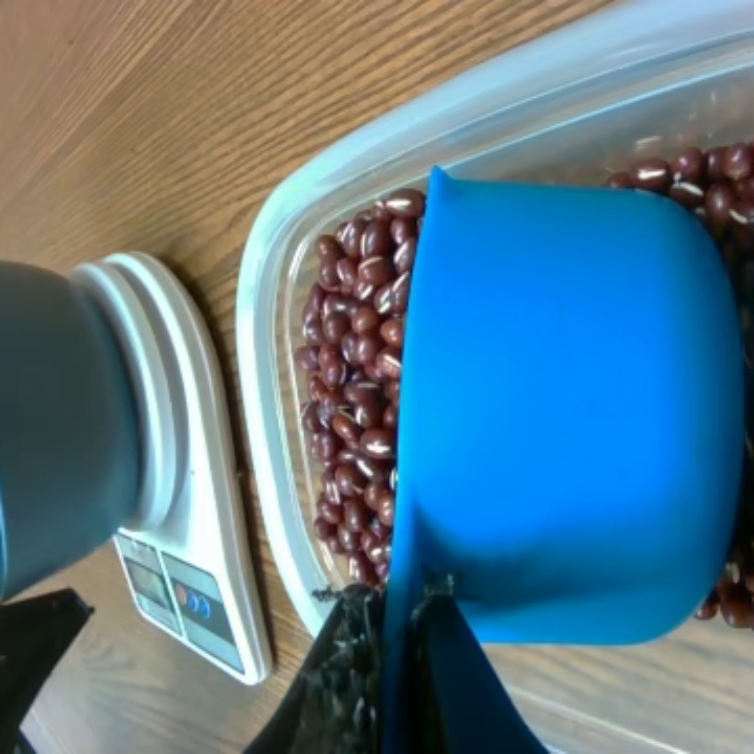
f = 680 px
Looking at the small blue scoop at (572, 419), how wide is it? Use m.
Somewhere near 0.05 meters.
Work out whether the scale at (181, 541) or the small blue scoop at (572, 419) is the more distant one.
The scale sits farther back.
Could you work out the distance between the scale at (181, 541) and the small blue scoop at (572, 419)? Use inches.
12 inches
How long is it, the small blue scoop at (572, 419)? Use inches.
3 inches or so.
